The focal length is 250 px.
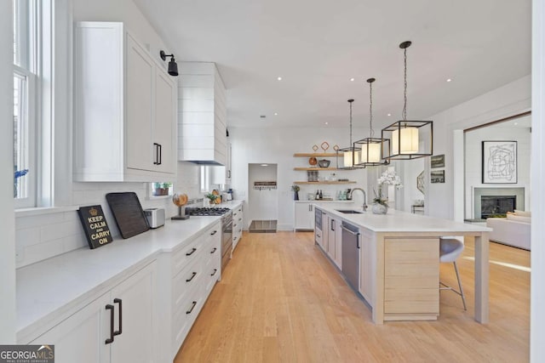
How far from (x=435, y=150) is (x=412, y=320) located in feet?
17.8

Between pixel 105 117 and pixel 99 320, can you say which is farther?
pixel 105 117

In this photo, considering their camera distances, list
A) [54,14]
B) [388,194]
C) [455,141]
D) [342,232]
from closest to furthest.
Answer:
[54,14]
[342,232]
[455,141]
[388,194]

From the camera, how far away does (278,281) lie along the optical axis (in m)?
3.37

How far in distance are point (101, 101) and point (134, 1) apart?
131 centimetres

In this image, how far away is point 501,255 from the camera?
15.0ft

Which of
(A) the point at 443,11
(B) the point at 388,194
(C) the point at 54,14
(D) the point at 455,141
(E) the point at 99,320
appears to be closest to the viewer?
(E) the point at 99,320

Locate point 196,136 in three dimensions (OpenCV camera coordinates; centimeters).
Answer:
(-106, -63, 349)

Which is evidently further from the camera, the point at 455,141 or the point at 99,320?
the point at 455,141

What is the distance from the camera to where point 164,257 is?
1689mm

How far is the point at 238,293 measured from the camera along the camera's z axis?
2.99 meters

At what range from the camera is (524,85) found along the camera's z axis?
4.14 meters

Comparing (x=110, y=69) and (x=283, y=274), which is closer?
(x=110, y=69)

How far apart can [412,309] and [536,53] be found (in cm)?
246

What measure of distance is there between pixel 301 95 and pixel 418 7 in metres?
2.51

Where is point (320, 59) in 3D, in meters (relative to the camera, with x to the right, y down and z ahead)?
(0.64, -1.63, 3.35)

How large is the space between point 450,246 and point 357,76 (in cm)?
269

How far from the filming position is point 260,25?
2643 millimetres

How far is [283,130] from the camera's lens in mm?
7375

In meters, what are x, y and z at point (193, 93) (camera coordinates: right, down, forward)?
(-1.10, -1.23, 3.51)

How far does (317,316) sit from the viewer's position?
2480 mm

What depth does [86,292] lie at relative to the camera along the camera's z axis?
1013 mm

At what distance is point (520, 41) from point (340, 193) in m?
4.86
